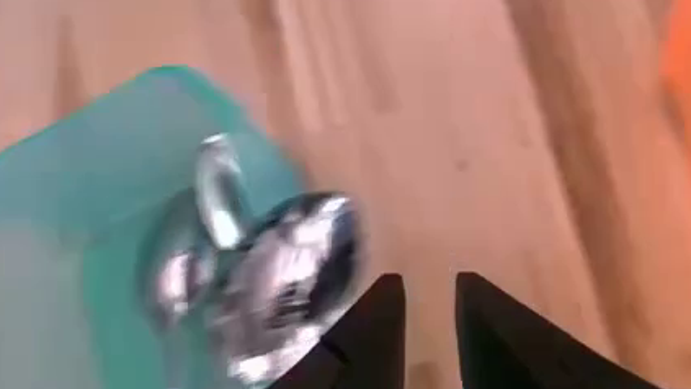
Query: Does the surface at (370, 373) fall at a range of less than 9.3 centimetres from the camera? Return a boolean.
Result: true
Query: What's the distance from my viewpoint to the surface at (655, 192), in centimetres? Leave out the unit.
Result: 16.6
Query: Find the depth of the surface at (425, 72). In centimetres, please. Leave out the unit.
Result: 19.7
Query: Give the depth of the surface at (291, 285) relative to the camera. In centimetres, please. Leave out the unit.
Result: 16.6
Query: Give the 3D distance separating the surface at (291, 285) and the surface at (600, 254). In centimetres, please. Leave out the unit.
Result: 10.1
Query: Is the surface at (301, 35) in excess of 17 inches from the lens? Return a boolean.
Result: false
